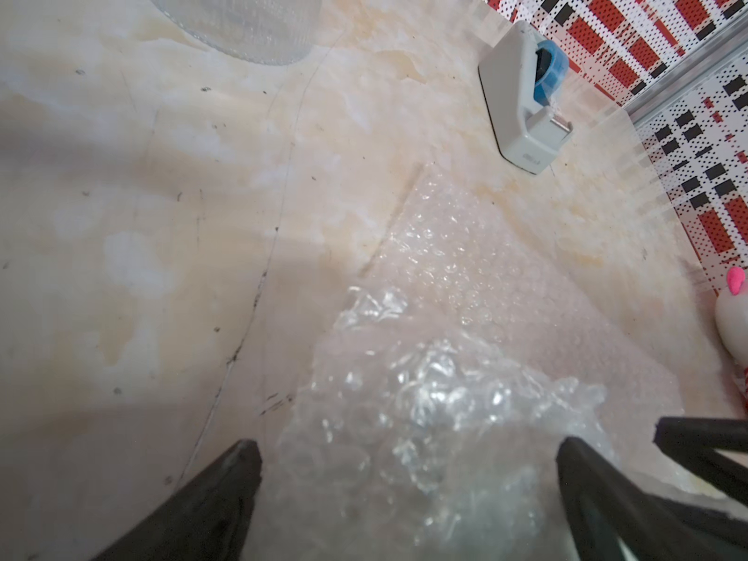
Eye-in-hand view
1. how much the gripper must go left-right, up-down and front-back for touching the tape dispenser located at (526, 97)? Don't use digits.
right ninety-nine millimetres, up ninety-five millimetres, forward two hundred thirty-two millimetres
